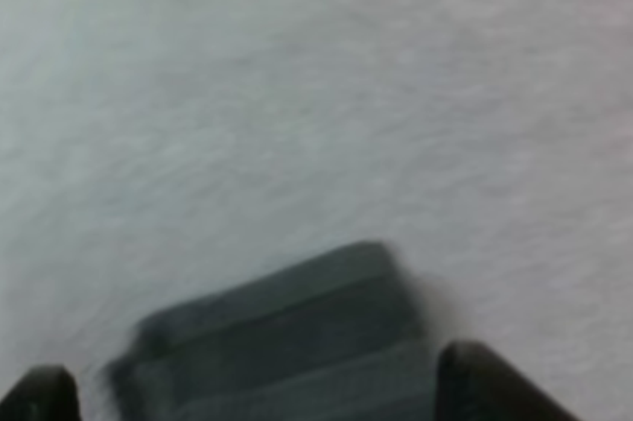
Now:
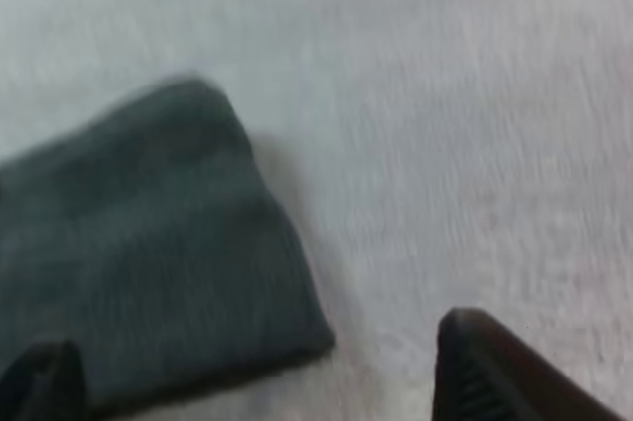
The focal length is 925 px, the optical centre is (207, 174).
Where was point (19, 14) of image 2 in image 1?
[127, 32]
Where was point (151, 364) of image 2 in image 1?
out of view
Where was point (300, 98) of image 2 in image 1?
[469, 211]
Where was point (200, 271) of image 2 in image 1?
out of view
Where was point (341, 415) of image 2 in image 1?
out of view
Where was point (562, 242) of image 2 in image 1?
out of view
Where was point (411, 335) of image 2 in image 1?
out of view
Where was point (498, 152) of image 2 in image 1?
out of view
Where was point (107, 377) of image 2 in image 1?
out of view
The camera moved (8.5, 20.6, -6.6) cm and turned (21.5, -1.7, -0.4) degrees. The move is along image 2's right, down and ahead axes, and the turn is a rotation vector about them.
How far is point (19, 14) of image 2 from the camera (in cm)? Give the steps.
Same point in image 1: (127, 32)
Lens distortion: small
Corrected for the turn = (127, 32) rotated by (-21.5, 1.7, 0.4) degrees = (154, 383)
Shift in y = 383 - 14 = 369 px
Pixels from centre = 383 - 174 = 209 px
Depth = (focal length * move down - pixels from centre * move ahead) / shift = (925 * 20.6 - 209 * (-6.6)) / 369 = (19055 - (-1379.4)) / 369 = 20434.4 / 369 = 55.4 cm
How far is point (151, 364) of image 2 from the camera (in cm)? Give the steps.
Same point in image 1: out of view, so can't triangulate
Estimated depth: about 33.0 cm
